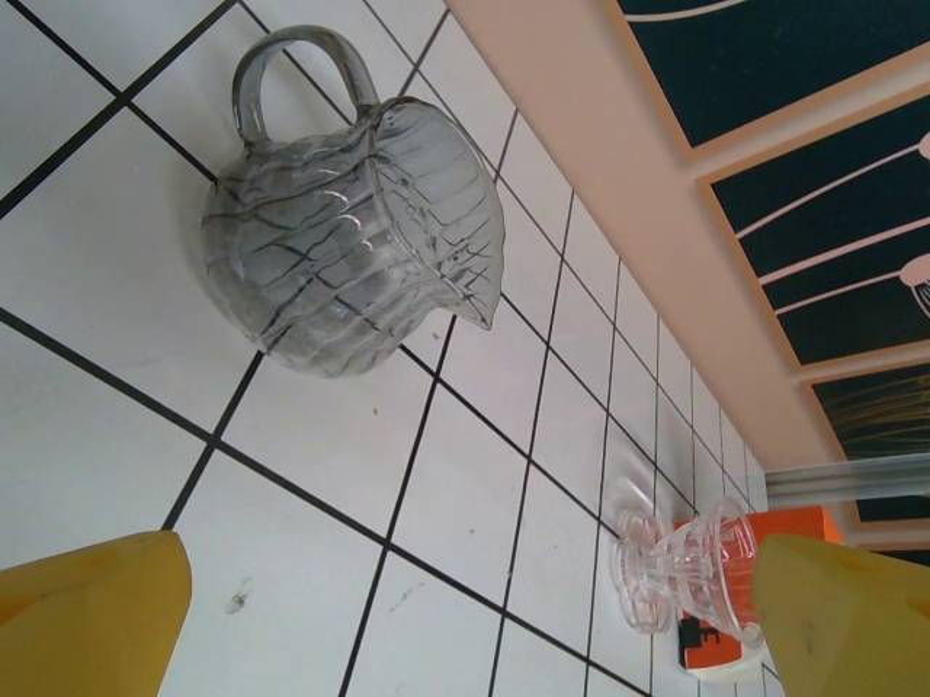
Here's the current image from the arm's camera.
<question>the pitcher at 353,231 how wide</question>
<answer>11.7 centimeters</answer>
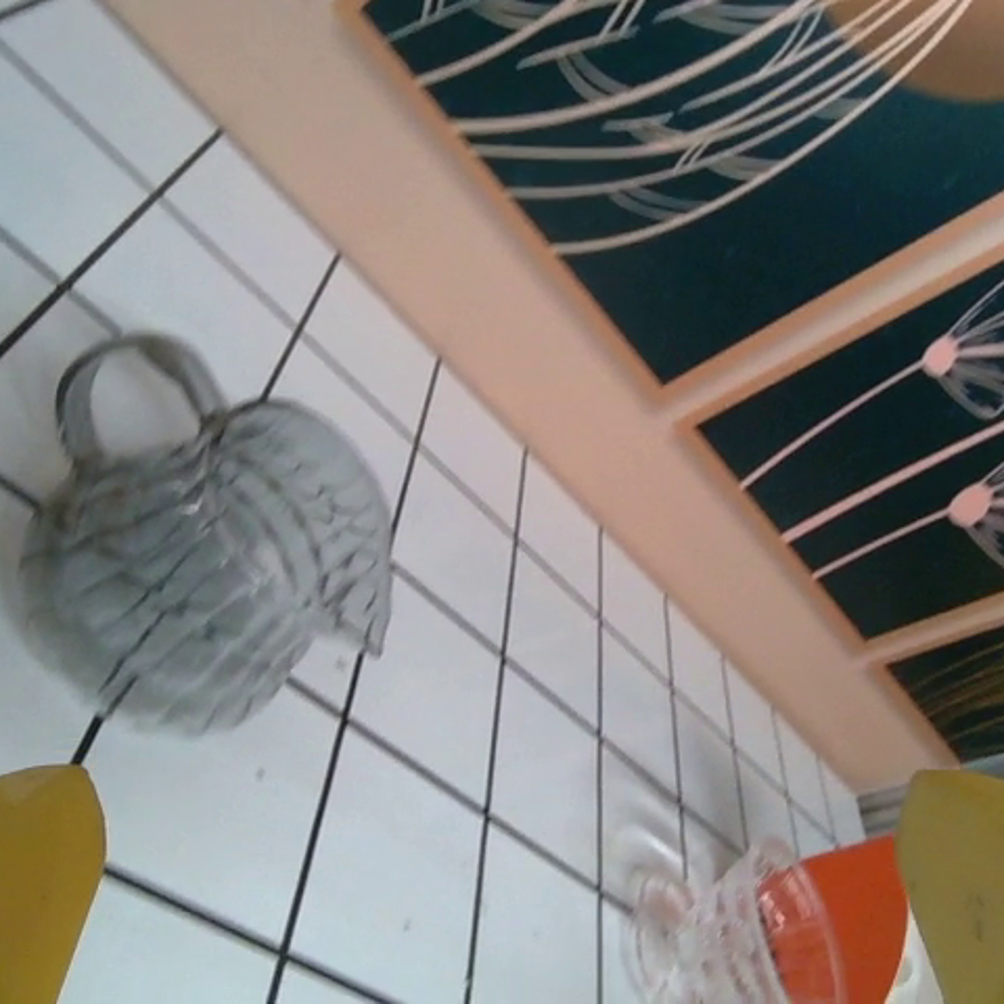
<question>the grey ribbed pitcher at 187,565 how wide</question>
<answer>11.7 centimeters</answer>
